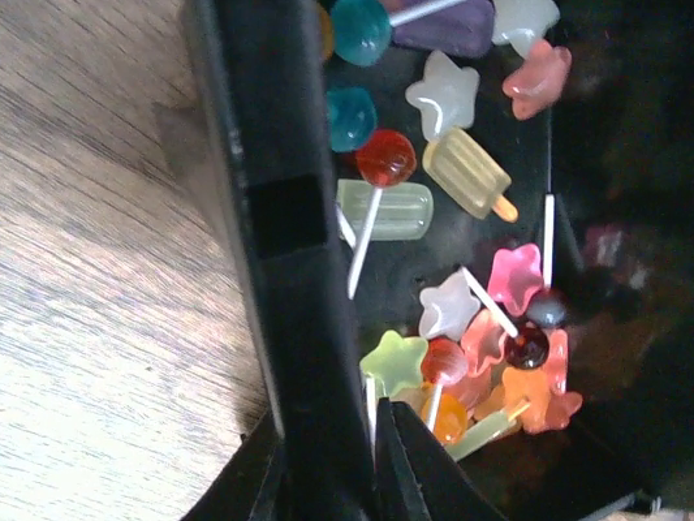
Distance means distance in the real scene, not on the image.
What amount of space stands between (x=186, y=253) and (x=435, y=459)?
0.261 feet

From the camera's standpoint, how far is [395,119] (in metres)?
0.133

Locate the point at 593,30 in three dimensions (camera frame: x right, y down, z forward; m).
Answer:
(0.069, -0.064, 0.140)

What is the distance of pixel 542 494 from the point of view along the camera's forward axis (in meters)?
0.159

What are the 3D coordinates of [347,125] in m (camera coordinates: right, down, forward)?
(0.000, -0.031, 0.117)

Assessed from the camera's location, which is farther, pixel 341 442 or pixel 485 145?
pixel 485 145

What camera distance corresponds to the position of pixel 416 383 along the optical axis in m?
0.153

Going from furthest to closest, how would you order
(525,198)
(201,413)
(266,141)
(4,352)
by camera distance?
(525,198)
(201,413)
(4,352)
(266,141)

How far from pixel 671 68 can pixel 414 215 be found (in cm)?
7.5

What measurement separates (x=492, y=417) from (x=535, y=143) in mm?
87

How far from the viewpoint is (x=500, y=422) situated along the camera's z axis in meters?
0.164

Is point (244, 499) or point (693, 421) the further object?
point (693, 421)

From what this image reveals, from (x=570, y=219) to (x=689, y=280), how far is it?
0.038 m

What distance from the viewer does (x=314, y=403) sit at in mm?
62

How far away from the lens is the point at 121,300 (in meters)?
0.120

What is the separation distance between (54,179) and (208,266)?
3.9 centimetres

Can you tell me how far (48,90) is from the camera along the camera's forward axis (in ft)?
0.331

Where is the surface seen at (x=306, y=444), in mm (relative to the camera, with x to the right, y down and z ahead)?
(-5, 23, 64)

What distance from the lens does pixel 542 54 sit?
0.144 meters

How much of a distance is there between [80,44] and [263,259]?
3.13 inches

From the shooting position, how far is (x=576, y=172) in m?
0.156

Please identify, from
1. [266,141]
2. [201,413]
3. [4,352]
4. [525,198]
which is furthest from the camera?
[525,198]

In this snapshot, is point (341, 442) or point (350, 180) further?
point (350, 180)
